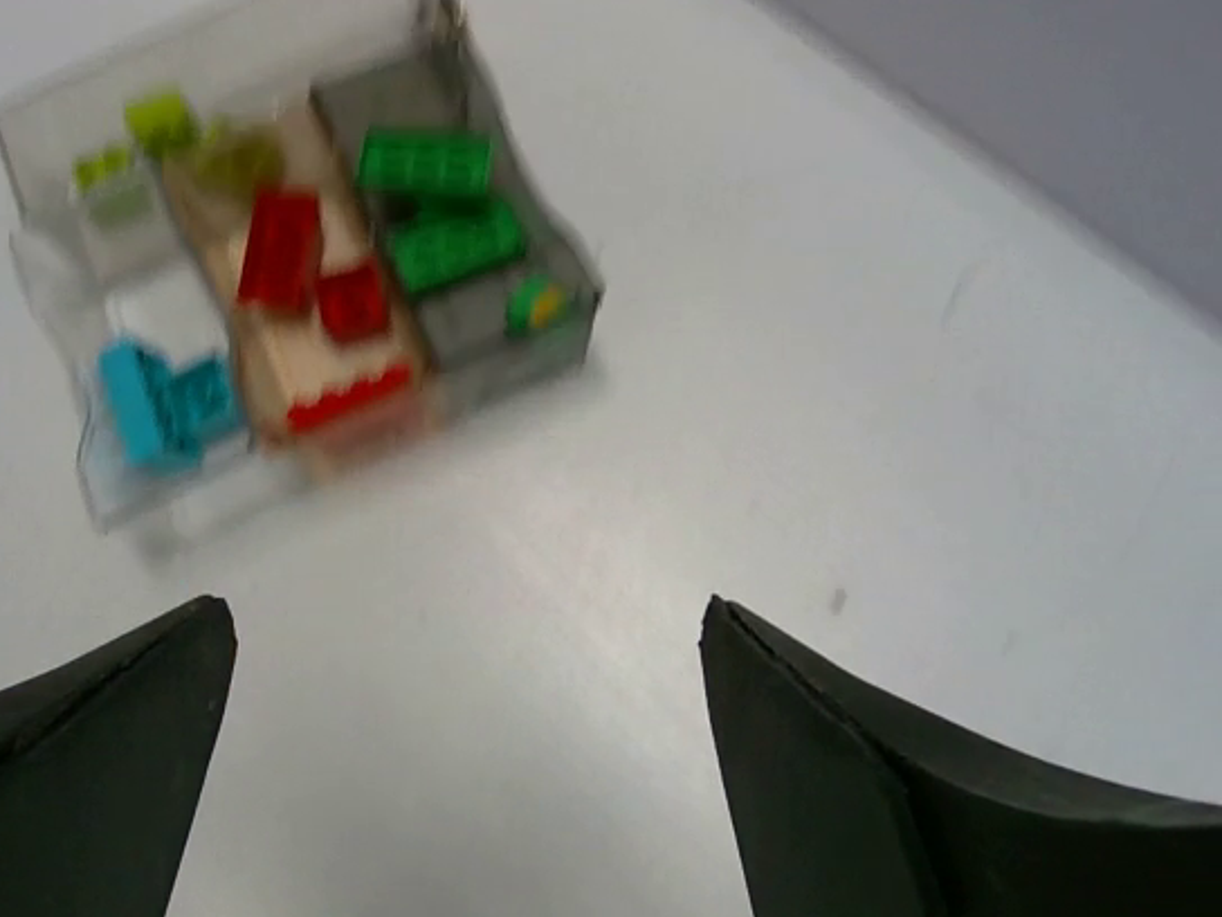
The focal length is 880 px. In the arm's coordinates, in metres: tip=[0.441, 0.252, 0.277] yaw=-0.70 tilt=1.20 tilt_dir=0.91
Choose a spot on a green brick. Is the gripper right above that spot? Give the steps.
Green brick: at (400, 160)
Spot straight below the gripper: (544, 731)
Error right in the picture ≈ -0.065 m
Error up in the picture ≈ 0.264 m
Picture right, in the arm's axes = (cos(yaw), sin(yaw)) = (cos(-0.70), sin(-0.70)) = (0.765, -0.644)
Picture up, in the arm's axes = (-sin(yaw), cos(yaw)) = (0.644, 0.765)
Move = error right × picture right + error up × picture up = -0.065 × (0.765, -0.644) + 0.264 × (0.644, 0.765) = (0.120, 0.244) m
New position = tip + move = (0.441, 0.252) + (0.120, 0.244) = (0.561, 0.496) m
Distance to move = √(0.120² + 0.244²) = 0.272 m
Lined up (within 0.02 m)? 0.272 ≥ 0.02, so no
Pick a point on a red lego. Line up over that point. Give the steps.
Red lego: at (286, 232)
Spot straight below the gripper: (544, 731)
Error right in the picture ≈ -0.127 m
Error up in the picture ≈ 0.242 m
Picture right, in the arm's axes = (cos(yaw), sin(yaw)) = (cos(-0.70), sin(-0.70)) = (0.765, -0.644)
Picture up, in the arm's axes = (-sin(yaw), cos(yaw)) = (0.644, 0.765)
Move = error right × picture right + error up × picture up = -0.127 × (0.765, -0.644) + 0.242 × (0.644, 0.765) = (0.059, 0.267) m
New position = tip + move = (0.441, 0.252) + (0.059, 0.267) = (0.500, 0.519) m
Distance to move = √(0.059² + 0.267²) = 0.273 m
Lined up before the move (within 0.02 m)? 0.273 ≥ 0.02, so no
